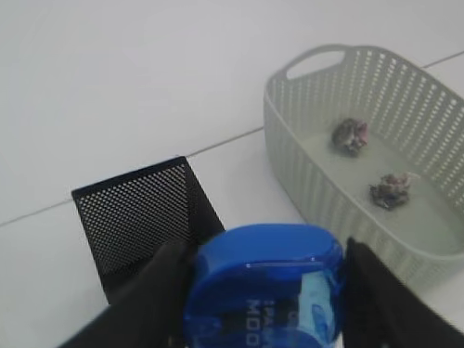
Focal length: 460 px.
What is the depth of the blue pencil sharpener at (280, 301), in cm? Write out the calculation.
Actual size ~ 3.4 cm
Edge pixels: (186, 301), (338, 301)
Size in pixels = 338 - 186 = 152 px
Distance from the camera = focal length * actual size / size in pixels = 460 * 3.4 / 152 = 10.3 cm
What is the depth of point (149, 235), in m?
0.33
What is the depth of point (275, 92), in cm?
40.4
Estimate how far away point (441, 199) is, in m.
0.42
